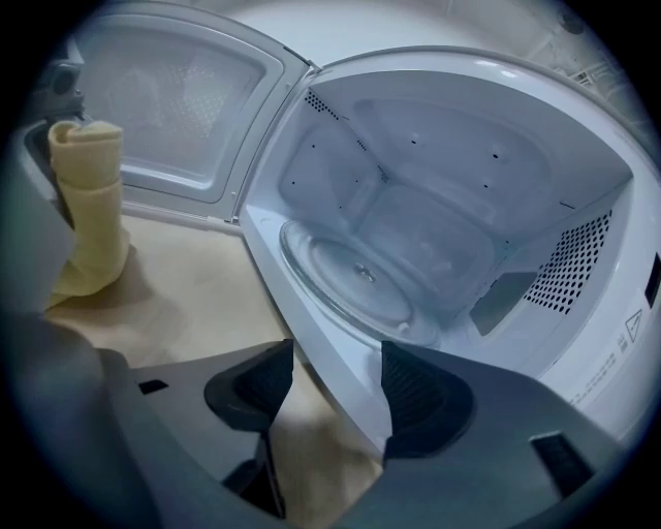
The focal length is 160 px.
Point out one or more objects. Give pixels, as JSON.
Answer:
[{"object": "yellow cloth", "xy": [90, 195]}, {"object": "glass turntable plate", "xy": [357, 270]}]

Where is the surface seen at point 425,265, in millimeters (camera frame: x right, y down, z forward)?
(188, 3, 290)

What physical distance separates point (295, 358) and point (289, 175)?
0.770ft

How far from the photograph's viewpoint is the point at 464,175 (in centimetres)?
16.3

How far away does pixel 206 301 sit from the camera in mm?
114

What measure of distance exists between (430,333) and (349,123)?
31.7cm

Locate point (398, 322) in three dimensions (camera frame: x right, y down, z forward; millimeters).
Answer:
(72, 65, 157)

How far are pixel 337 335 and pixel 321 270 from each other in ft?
0.252

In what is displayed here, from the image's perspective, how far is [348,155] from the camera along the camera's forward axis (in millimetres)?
243

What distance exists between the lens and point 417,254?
301mm

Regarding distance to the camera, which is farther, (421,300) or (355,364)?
(421,300)

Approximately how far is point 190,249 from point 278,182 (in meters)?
0.145

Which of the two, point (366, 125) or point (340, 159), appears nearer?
point (366, 125)

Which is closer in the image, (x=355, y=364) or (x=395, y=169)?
(x=355, y=364)

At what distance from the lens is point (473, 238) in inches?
8.92

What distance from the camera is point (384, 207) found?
34.1cm

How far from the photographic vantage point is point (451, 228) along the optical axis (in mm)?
254

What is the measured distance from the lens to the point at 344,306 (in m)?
0.126
